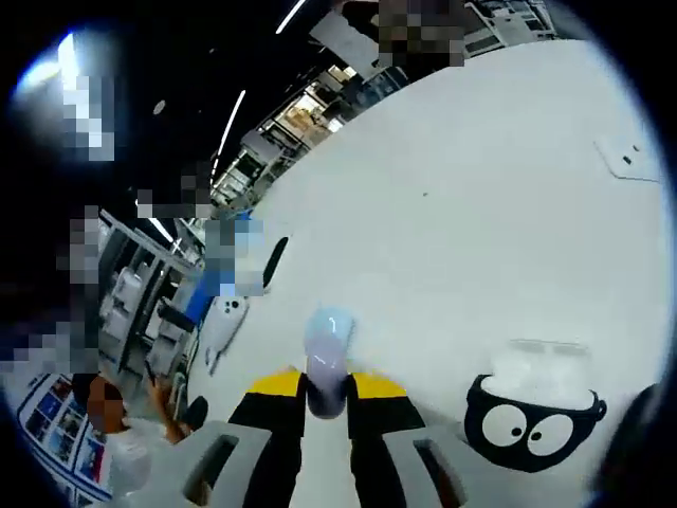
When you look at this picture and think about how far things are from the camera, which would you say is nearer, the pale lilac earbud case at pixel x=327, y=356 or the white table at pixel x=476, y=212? the pale lilac earbud case
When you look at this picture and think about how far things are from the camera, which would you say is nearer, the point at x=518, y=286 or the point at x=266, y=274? the point at x=518, y=286
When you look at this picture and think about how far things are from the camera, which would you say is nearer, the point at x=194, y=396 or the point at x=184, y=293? the point at x=194, y=396
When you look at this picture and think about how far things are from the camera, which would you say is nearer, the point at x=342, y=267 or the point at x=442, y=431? the point at x=442, y=431
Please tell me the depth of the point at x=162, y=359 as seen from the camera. about 1.513 metres
